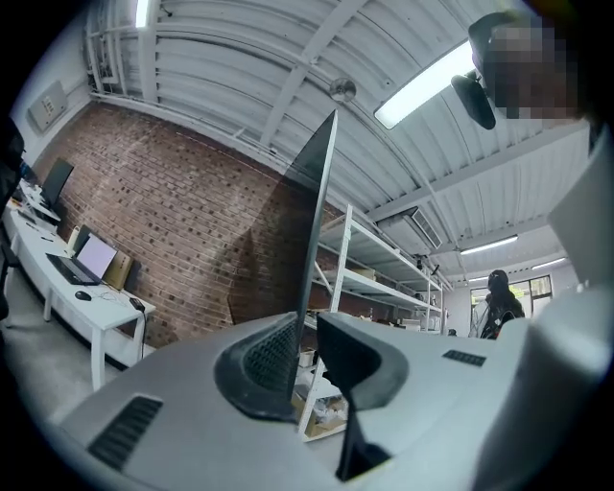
Estimate the distance that separates the surface at (x=200, y=170) and the surface at (x=339, y=148). Give it in feet. Just about 5.2 ft.
Can you tell how far the surface at (x=224, y=198) is from the camera, in feet? I'd estimate 4.3 ft.
What's farther from the viewpoint: the surface at (x=390, y=312) or the surface at (x=357, y=290)? That's the surface at (x=390, y=312).
Is it the case that the surface at (x=200, y=170) lies farther from the camera than the surface at (x=339, y=148)? no
